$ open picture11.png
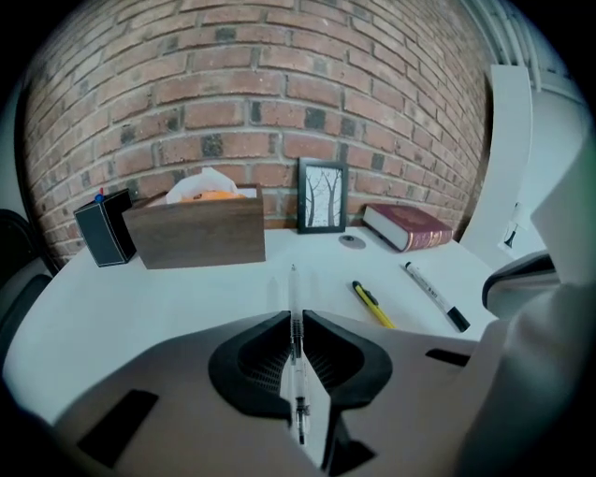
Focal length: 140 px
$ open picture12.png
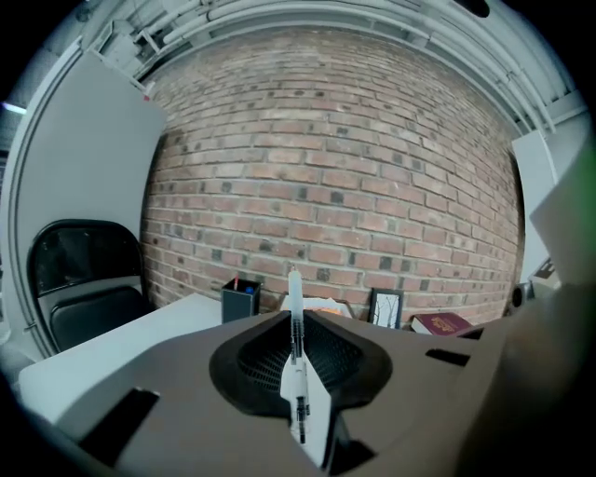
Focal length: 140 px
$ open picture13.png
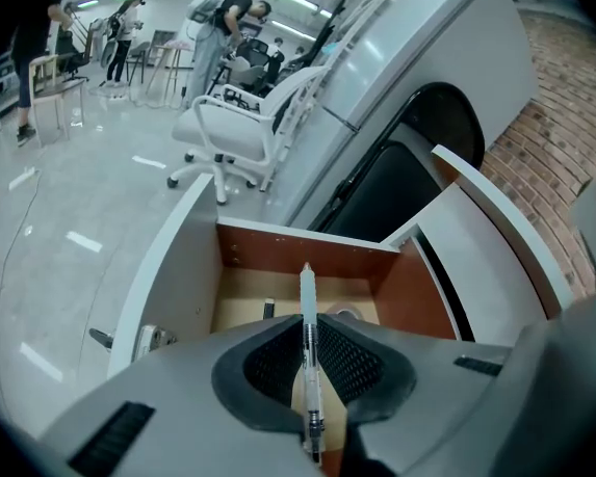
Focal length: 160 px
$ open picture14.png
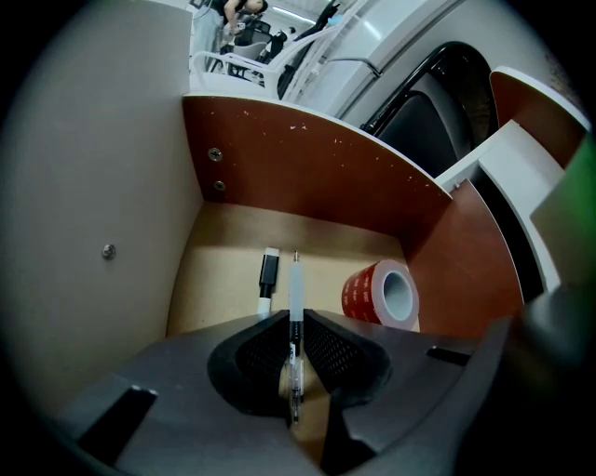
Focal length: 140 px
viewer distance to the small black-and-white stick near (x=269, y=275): 13 cm
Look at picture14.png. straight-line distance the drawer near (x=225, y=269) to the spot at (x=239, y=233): 4 cm
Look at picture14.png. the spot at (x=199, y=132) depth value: 8 cm
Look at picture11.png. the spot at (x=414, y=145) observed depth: 30 cm
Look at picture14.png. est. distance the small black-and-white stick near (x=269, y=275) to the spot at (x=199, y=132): 13 cm
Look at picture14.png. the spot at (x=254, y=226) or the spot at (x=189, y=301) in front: the spot at (x=189, y=301)
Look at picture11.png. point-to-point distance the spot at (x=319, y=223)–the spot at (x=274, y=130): 20 cm
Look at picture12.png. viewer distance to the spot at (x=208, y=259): 45 cm
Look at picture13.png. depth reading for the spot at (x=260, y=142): 64 cm
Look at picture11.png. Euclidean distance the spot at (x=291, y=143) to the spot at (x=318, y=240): 20 cm
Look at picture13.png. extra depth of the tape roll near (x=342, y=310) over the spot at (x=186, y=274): 11 cm
